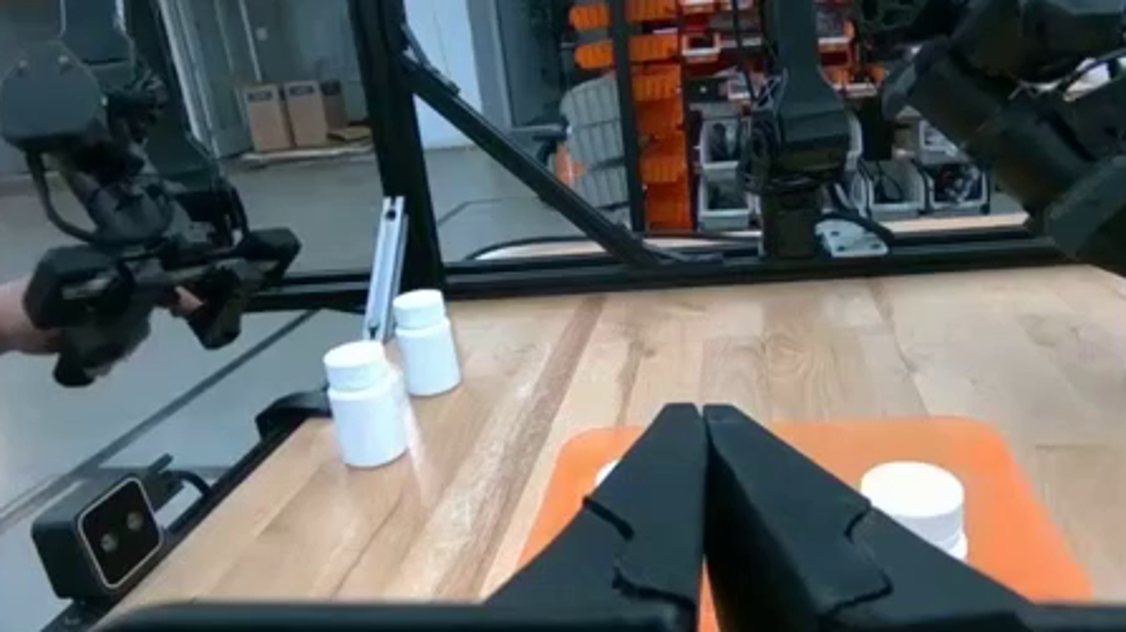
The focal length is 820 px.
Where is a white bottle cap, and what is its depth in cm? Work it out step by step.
Location: (905, 489)
Edges: (875, 467), (963, 522)
Size in the image = sqrt((963 - 875)**2 + (522 - 467)**2) = 104 px
Actual size ~ 3.7 cm
Depth = focal length * actual size / size in the image = 820 * 3.7 / 104 = 29.2 cm
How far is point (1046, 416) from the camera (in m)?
0.472
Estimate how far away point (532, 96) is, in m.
4.890
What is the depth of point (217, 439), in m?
2.387
